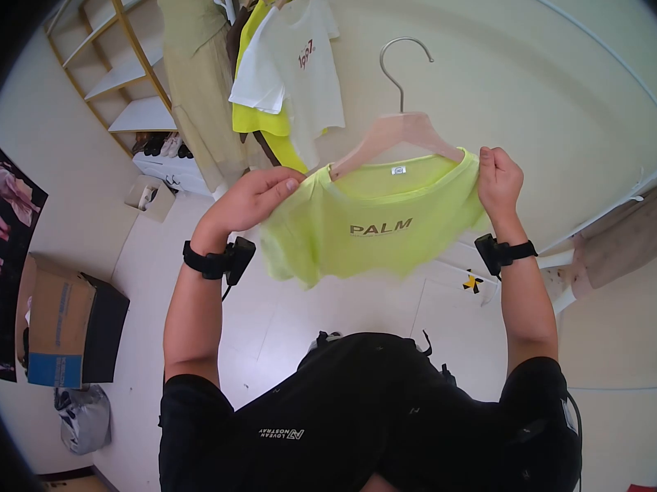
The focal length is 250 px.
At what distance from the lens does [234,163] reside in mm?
1070

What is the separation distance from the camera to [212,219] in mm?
286

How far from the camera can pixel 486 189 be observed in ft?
0.983

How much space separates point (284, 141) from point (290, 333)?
3.401ft

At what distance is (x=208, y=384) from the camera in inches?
10.38

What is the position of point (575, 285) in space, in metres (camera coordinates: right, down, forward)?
(1.312, 0.204, 0.852)

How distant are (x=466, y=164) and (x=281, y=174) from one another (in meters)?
0.247

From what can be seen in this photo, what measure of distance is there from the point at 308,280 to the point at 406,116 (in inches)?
13.35

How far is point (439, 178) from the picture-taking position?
1.072 feet

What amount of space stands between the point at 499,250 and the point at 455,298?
1206 millimetres

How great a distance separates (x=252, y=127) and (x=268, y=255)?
0.416 meters

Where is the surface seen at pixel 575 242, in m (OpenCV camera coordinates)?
(1.440, -0.036, 0.949)

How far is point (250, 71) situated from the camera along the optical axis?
456 millimetres

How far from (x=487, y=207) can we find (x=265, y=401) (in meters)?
0.410

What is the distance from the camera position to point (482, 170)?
28.8cm

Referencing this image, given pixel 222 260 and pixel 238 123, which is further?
pixel 238 123

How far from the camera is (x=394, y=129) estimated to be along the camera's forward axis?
25.2 centimetres

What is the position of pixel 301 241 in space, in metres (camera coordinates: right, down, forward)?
(-0.043, -0.007, 0.409)

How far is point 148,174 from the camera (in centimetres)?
155.7
